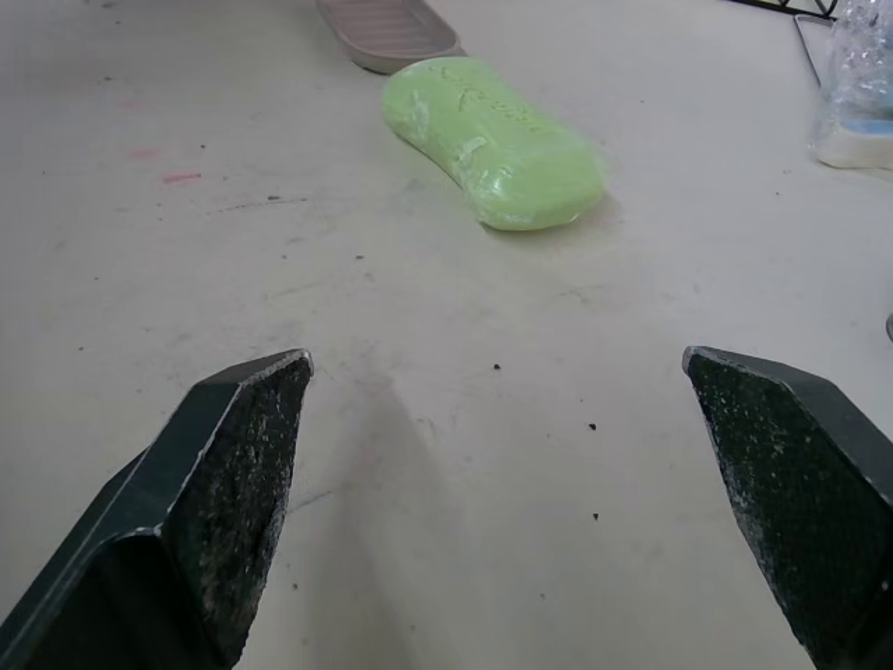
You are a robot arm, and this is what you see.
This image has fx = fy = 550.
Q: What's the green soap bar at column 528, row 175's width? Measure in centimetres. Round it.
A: That'd be about 4 centimetres.
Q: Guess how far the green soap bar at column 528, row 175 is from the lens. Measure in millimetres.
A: Depth: 165 millimetres.
